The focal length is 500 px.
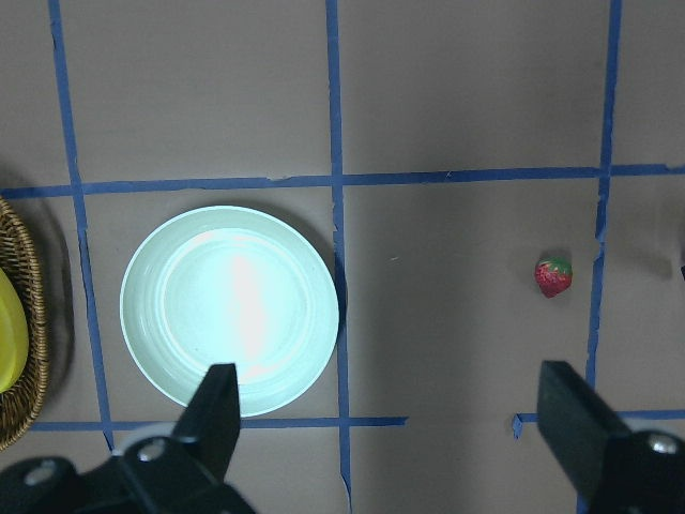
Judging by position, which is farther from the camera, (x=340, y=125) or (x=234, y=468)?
(x=234, y=468)

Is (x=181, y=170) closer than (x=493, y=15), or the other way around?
(x=493, y=15)

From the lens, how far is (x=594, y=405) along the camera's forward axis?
11.7 centimetres

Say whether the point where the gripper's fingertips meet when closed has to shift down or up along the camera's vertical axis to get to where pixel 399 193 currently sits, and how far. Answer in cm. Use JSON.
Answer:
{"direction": "up", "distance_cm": 9.4}

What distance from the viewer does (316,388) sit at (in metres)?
0.487

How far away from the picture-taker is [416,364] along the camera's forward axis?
481 mm

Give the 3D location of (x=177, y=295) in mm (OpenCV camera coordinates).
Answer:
(-161, 37, 464)

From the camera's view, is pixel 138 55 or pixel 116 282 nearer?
pixel 138 55

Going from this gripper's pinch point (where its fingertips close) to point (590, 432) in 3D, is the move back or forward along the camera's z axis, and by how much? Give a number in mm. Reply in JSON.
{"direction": "back", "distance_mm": 47}

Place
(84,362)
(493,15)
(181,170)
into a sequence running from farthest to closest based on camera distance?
1. (84,362)
2. (181,170)
3. (493,15)

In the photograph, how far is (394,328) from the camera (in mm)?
474

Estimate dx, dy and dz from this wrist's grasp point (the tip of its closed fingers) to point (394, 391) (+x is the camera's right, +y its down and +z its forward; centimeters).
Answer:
(3.0, 9.4, 32.8)

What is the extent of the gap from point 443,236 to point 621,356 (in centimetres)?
21.0

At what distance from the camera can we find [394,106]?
0.432 metres

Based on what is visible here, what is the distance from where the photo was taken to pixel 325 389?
0.487 m

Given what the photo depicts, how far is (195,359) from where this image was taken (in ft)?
1.561

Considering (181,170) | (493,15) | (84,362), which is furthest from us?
(84,362)

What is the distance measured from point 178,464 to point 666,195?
480 millimetres

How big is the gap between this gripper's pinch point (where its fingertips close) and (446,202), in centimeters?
31.1

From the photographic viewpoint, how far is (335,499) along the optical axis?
51.2 cm

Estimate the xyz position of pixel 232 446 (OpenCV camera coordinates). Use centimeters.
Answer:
(-3.3, 5.3, 13.9)

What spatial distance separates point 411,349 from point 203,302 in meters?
0.200

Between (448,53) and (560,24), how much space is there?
3.72 inches

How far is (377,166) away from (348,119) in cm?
4.8

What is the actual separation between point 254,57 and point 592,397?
0.393 m

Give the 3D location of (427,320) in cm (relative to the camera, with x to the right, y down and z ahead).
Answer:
(7.2, 6.2, 47.2)

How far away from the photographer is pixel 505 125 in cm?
43.4
